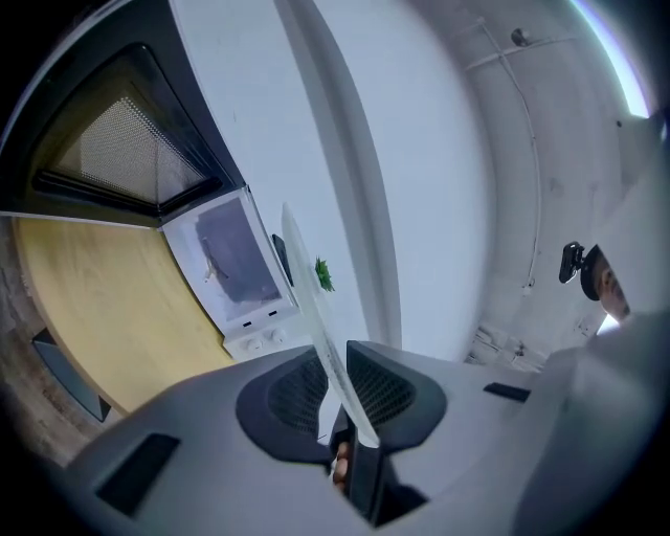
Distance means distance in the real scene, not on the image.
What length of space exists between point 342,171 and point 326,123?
0.257 metres

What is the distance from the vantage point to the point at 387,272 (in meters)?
0.878

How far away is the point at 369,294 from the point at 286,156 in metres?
0.811

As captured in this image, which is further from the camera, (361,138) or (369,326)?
(369,326)

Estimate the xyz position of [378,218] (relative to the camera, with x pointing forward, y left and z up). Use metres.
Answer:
(0.778, -0.222, 0.257)

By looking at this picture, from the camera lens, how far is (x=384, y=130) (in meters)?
0.584

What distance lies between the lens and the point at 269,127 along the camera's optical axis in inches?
21.03

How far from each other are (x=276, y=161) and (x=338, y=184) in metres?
0.294

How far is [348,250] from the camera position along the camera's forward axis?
77.5 cm

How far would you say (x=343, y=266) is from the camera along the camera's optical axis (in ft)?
2.594

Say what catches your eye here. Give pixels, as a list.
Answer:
- plate [311, 297]

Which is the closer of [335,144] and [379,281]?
[335,144]

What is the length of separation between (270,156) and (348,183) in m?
0.369

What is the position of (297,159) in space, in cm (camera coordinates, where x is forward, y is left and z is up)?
(60.6, 16.5, 47.8)

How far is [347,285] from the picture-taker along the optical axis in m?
0.823

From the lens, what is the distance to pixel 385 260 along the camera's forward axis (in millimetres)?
854

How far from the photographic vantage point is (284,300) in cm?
44.7
